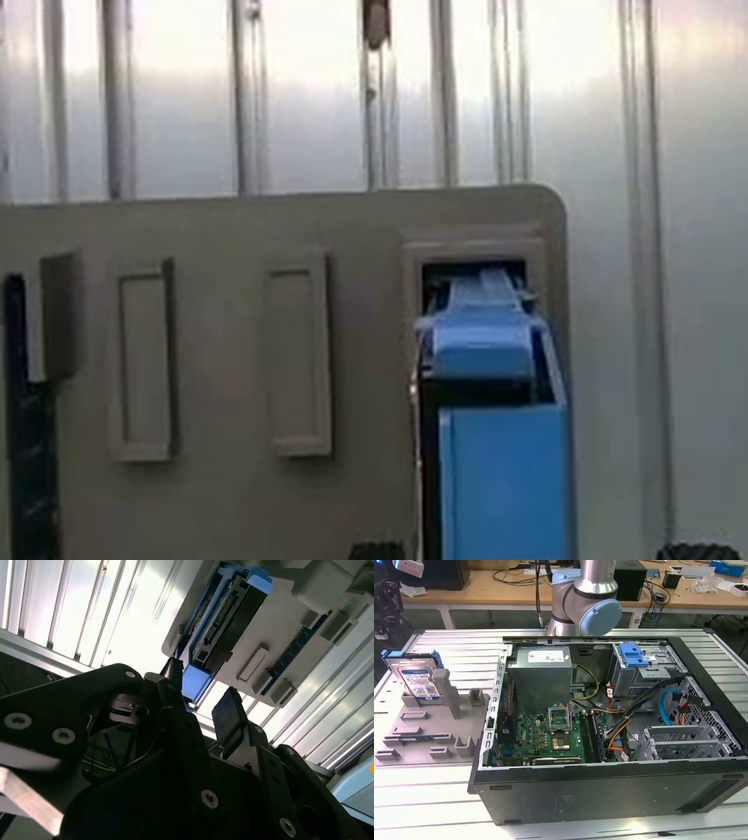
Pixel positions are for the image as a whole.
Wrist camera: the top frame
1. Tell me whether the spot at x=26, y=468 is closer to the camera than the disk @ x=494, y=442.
No
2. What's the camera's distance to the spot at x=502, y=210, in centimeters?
33.2 centimeters
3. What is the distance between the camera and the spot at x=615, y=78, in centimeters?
33.4 centimeters
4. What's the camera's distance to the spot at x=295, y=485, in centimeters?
34.2 centimeters
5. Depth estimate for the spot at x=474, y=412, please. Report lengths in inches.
7.3 inches
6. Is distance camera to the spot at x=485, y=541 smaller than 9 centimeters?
No
